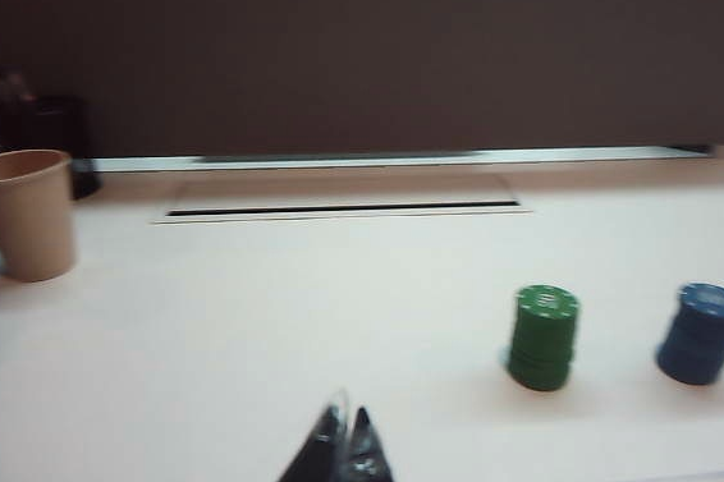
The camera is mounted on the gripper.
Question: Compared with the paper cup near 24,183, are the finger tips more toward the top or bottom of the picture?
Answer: bottom

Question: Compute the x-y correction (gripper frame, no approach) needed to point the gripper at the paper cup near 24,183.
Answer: left by 27.2 cm and down by 12.0 cm

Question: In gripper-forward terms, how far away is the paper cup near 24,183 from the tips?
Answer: about 31.6 cm

